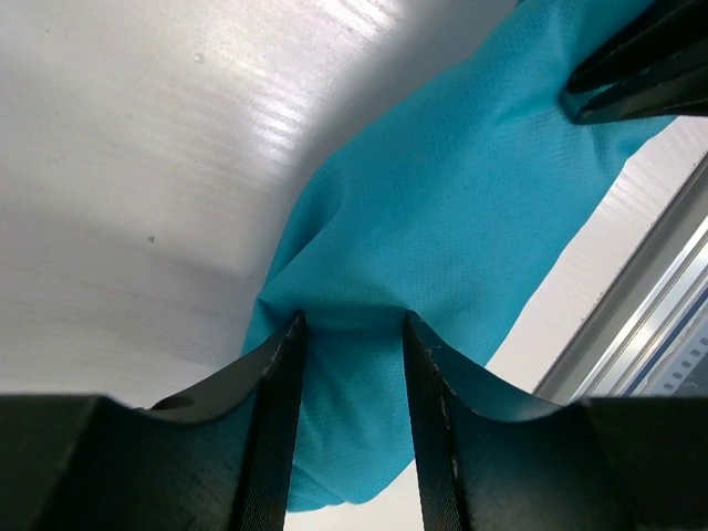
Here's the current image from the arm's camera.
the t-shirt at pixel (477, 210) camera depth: 14.2 centimeters.
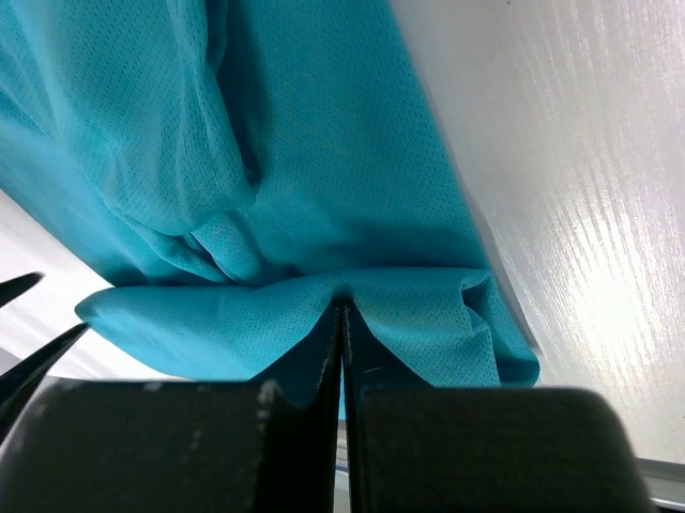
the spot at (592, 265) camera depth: 12.0 centimeters.
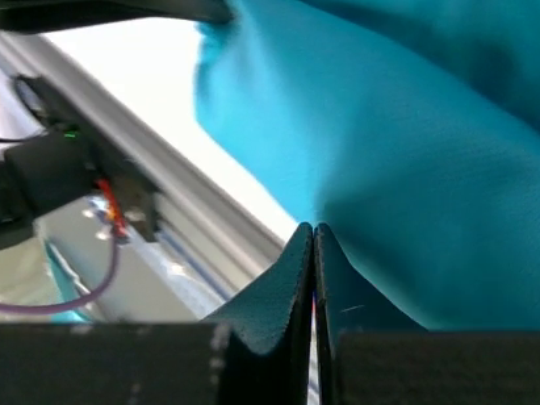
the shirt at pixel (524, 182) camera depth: 11.9 centimeters.
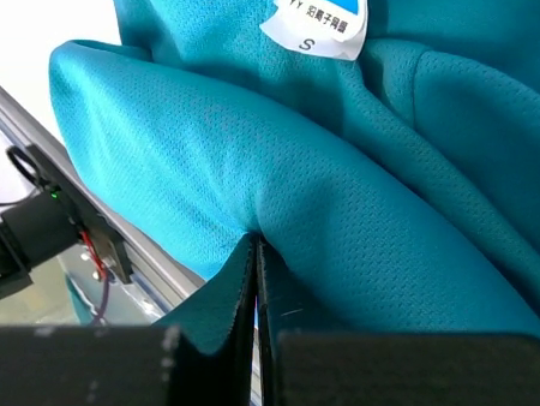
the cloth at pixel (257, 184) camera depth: 12.5 centimeters.
